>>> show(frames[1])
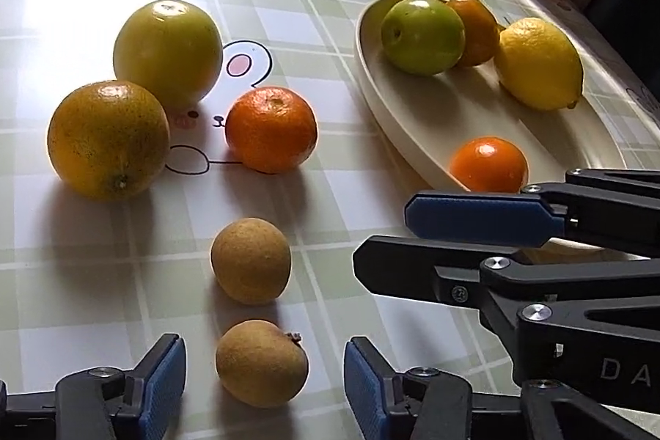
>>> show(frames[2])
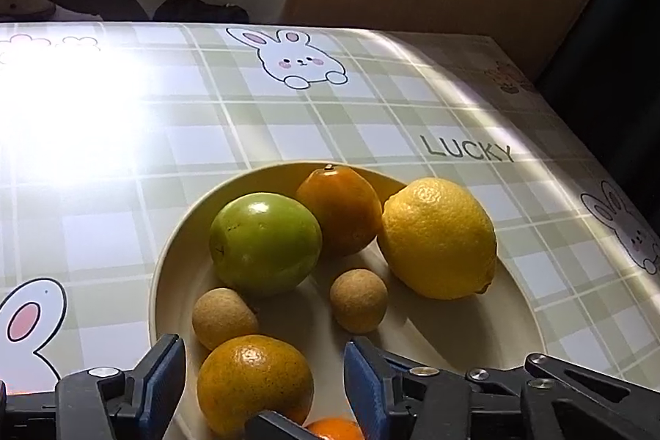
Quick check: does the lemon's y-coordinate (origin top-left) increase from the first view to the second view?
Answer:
yes
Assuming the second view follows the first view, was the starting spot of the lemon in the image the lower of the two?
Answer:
no
